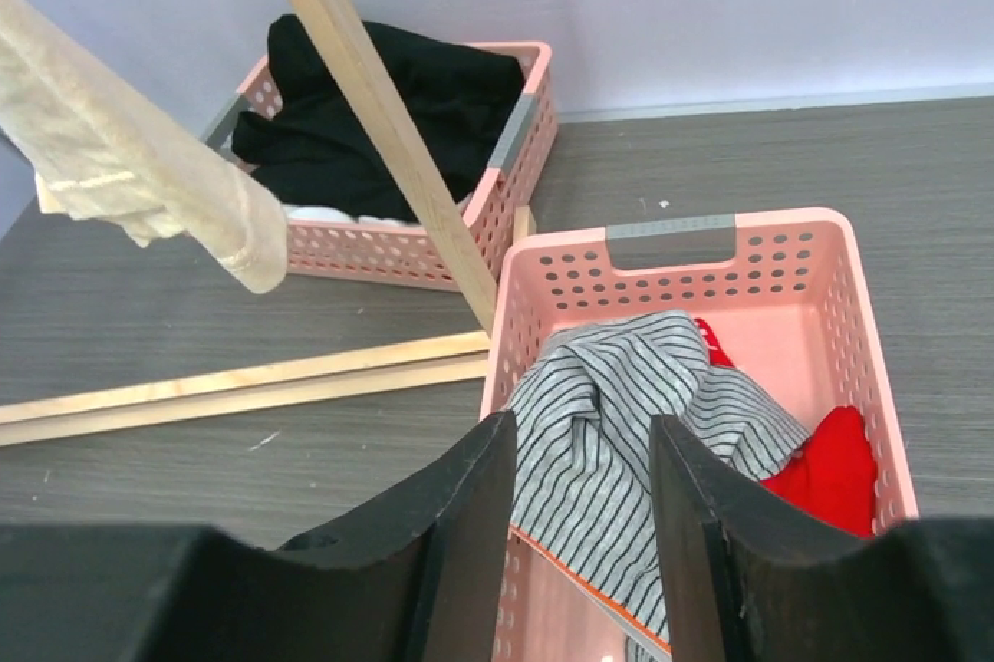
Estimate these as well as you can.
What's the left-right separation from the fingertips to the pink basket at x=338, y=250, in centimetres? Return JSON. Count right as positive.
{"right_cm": -19.4}
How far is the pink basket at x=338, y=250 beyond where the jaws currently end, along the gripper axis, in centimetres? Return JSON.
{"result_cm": 29.1}
